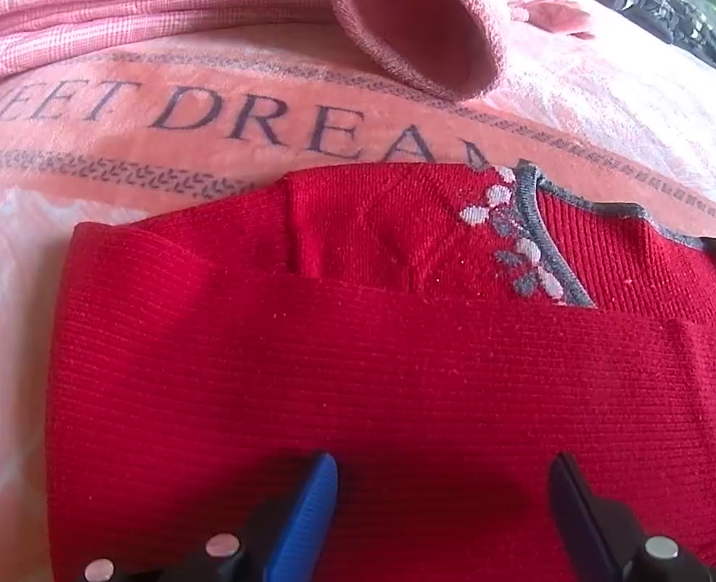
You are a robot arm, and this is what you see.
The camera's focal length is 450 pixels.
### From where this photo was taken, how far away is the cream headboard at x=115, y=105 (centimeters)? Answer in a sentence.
I can't tell, because I don't see any cream headboard.

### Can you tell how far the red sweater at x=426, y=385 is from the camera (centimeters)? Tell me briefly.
The red sweater at x=426, y=385 sits 13.0 centimetres from the camera.

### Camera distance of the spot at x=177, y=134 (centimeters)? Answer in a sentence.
The camera's distance to the spot at x=177, y=134 comes out to 19.7 centimetres.

